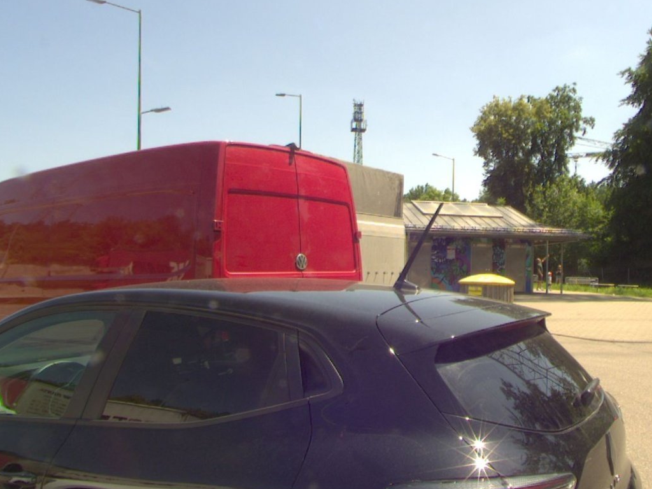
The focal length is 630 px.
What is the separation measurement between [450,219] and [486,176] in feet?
118

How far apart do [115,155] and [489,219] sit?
84.5ft

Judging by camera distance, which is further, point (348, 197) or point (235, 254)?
point (348, 197)

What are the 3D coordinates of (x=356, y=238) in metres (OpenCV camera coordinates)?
(0.32, -0.06, 6.25)

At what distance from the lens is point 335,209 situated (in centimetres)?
601

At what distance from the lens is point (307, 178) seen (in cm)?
577

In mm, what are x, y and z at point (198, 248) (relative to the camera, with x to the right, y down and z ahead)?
(-989, 31, 5094)

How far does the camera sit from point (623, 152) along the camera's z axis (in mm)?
50461

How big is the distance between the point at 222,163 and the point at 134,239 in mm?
1160

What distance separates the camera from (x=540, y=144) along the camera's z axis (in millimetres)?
61318

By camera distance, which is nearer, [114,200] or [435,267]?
[114,200]

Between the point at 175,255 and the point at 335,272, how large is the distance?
1.47 meters

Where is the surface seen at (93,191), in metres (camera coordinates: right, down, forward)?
(-2.19, -0.48, 6.34)

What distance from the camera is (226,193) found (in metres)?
5.14

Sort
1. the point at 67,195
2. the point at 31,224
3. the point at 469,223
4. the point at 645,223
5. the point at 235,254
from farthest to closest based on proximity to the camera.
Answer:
the point at 645,223 > the point at 469,223 > the point at 31,224 > the point at 67,195 > the point at 235,254

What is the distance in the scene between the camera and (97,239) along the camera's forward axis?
6.13 m

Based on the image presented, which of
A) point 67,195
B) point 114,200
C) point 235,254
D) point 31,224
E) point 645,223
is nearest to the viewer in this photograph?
point 235,254

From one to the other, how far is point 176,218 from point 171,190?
244 millimetres

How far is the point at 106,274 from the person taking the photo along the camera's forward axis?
601 cm

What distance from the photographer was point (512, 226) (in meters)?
28.6

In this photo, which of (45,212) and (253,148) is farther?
(45,212)

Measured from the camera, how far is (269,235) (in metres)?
5.36

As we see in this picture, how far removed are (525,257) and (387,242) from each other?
22.2 meters
